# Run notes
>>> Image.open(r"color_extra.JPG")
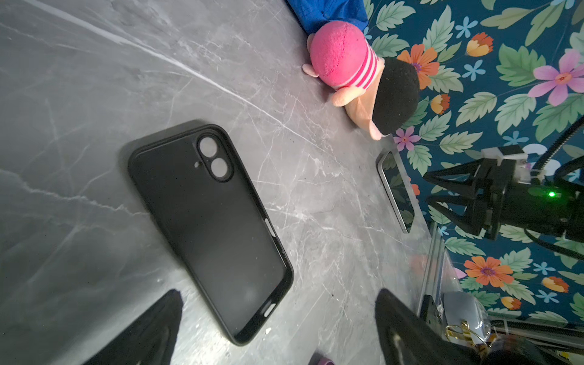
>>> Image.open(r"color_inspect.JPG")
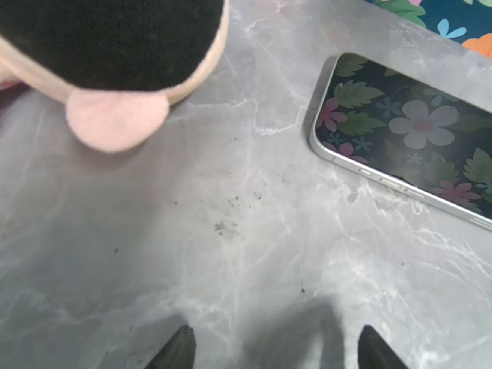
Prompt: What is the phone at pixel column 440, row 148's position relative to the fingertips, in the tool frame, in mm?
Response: I'd say 92mm right, 48mm up and 74mm forward.

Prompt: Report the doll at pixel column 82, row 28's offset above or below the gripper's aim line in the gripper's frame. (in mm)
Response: Around 96mm up, I think.

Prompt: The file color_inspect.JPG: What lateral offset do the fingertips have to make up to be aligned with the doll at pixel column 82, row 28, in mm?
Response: My estimate is 54mm left.

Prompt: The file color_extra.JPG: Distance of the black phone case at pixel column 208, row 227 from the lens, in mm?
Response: Its depth is about 157mm.

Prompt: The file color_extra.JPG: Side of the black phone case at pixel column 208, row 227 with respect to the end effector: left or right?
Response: Easy: left.

